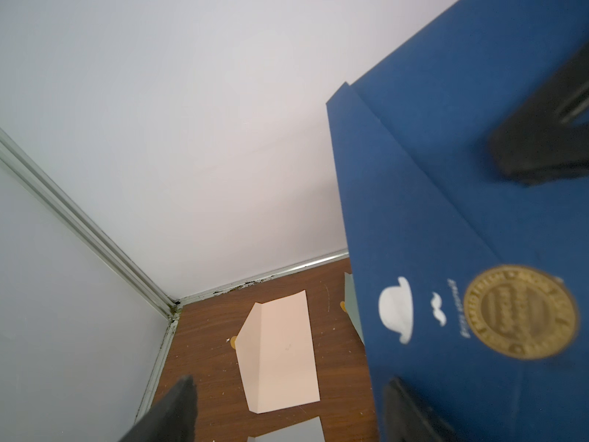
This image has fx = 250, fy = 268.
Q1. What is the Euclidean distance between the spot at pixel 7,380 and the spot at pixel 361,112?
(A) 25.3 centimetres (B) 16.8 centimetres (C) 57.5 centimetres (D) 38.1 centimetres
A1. (C) 57.5 centimetres

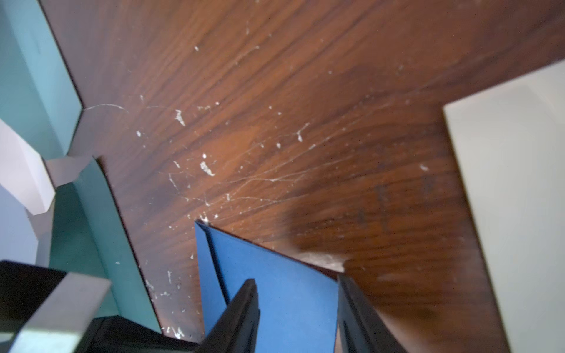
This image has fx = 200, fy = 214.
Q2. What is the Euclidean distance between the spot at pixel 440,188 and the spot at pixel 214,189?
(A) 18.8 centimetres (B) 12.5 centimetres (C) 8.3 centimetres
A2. (B) 12.5 centimetres

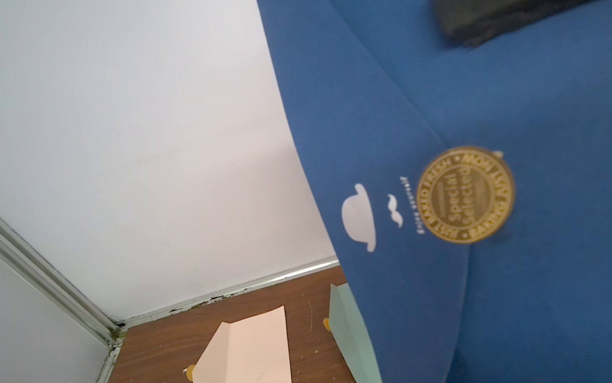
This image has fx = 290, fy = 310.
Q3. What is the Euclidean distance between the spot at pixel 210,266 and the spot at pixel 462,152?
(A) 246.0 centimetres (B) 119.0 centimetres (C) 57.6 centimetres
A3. (C) 57.6 centimetres

